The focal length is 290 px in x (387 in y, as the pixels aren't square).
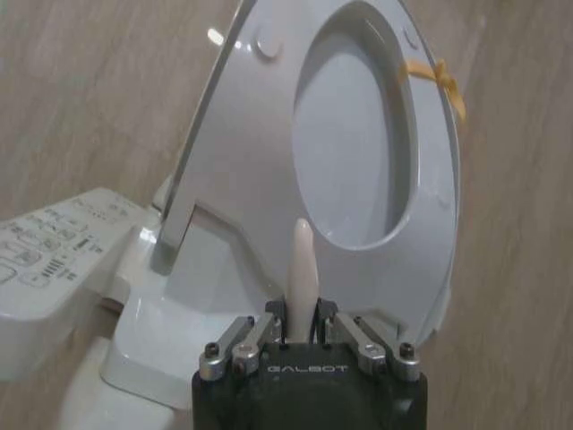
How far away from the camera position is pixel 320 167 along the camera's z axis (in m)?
0.440

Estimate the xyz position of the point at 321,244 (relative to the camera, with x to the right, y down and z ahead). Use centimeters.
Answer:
(4.3, 2.3, 35.7)

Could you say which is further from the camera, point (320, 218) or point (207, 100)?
point (320, 218)

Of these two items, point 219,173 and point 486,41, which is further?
point 486,41

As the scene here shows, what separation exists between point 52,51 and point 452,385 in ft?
3.028

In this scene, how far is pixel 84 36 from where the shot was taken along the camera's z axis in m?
0.516

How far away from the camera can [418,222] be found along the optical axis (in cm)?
40.2

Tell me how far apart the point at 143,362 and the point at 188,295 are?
7.7 cm

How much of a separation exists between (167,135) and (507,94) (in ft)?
2.858

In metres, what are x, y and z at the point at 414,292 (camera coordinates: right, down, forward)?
(0.174, 0.075, 0.392)

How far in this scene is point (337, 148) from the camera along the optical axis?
0.457 meters

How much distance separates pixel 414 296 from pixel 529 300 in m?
0.351

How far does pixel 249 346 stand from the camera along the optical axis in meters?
0.125

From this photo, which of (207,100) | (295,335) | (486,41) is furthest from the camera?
(486,41)

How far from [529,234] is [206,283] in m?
0.666

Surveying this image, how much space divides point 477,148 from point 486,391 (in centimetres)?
48.9

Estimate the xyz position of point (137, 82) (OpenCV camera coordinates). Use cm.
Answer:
(-28.2, -19.4, 54.5)

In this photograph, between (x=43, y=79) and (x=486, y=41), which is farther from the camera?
(x=486, y=41)

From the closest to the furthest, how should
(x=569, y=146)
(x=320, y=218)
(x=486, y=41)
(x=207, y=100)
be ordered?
(x=207, y=100) < (x=320, y=218) < (x=569, y=146) < (x=486, y=41)

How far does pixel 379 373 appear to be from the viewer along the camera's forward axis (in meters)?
0.117

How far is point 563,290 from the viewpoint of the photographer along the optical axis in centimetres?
52.1

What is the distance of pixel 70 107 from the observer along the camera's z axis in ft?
1.642

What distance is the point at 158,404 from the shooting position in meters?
0.279
